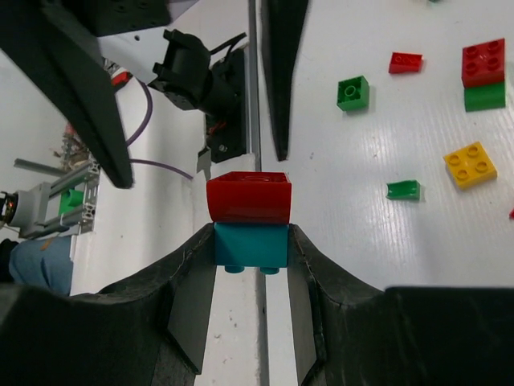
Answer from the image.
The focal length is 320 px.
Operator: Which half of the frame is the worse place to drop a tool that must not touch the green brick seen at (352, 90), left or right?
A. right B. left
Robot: A
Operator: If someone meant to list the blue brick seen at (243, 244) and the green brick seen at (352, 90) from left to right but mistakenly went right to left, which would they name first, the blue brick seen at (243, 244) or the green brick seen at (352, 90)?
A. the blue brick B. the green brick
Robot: B
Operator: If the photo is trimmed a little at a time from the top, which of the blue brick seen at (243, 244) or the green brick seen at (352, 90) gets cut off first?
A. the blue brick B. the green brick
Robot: B
